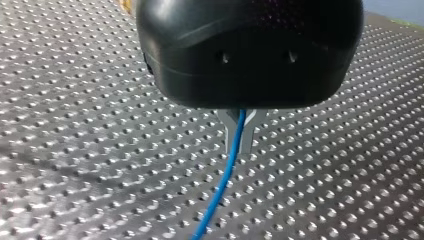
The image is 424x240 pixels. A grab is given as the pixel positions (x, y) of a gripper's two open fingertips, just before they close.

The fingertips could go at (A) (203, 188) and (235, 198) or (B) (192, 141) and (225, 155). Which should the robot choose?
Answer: A

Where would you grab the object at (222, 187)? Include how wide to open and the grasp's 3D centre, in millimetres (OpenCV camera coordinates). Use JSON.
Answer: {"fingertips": [[199, 180], [241, 202]], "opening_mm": 43, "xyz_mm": [4, 57, 277]}

